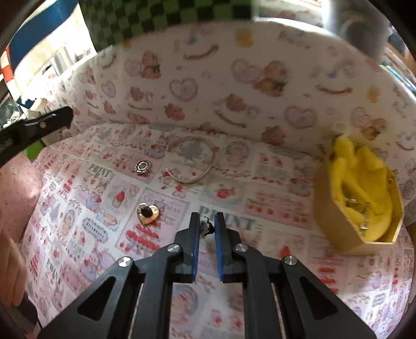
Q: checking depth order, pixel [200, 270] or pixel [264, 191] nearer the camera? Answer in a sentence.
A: The nearer one is pixel [200, 270].
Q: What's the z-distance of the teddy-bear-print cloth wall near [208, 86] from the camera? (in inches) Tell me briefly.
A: Approximately 5.9 inches.
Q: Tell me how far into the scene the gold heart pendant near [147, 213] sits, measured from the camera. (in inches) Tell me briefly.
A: Depth: 5.7 inches.
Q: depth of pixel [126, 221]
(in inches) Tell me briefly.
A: 5.7 inches or so.
